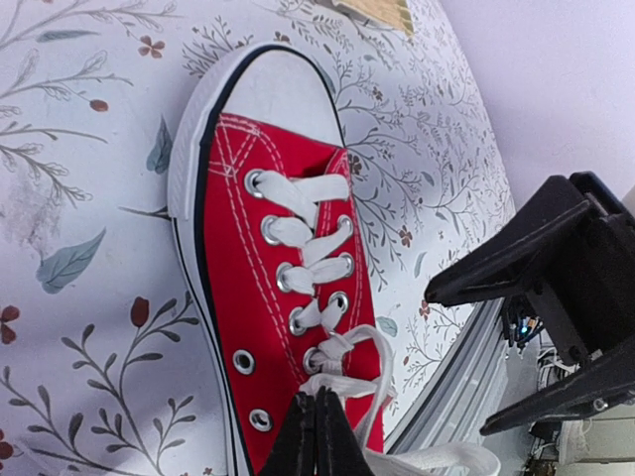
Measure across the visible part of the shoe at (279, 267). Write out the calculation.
Real size ≈ 7.1 cm
Endpoints: (191, 288), (362, 249)
Size in the image = sqrt((362 - 191)^2 + (288 - 249)^2) = 175 px
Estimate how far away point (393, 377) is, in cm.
21.9
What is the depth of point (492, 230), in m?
0.450
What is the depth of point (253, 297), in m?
0.102
